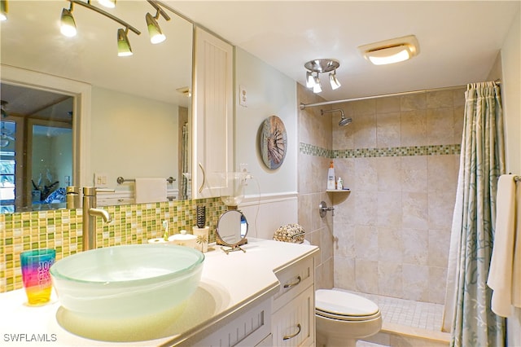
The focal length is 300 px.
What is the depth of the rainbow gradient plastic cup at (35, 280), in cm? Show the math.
Edges: (37, 249), (37, 305)
Actual span ≈ 17.5 cm
Span in the image = 305 - 249 = 56 px
Distance from the camera = focal length × actual span / span in the image = 300 × 17.5 / 56 = 93.8 cm
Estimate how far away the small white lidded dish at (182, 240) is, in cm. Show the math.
Edges: (168, 237), (197, 243)
Actual span ≈ 14.3 cm
Span in the image = √((197 - 168)² + (243 - 237)²) = 30 px
Distance from the camera = focal length × actual span / span in the image = 300 × 14.3 / 30 = 143.0 cm
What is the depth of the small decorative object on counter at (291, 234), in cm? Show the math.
Edges: (274, 232), (304, 235)
Actual span ≈ 22.6 cm
Span in the image = √((304 - 274)² + (235 - 232)²) = 30 px
Distance from the camera = focal length × actual span / span in the image = 300 × 22.6 / 30 = 226.0 cm
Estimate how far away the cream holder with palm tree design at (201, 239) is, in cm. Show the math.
Edges: (205, 226), (205, 252)
Actual span ≈ 13.5 cm
Span in the image = 252 - 226 = 26 px
Distance from the camera = focal length × actual span / span in the image = 300 × 13.5 / 26 = 155.8 cm
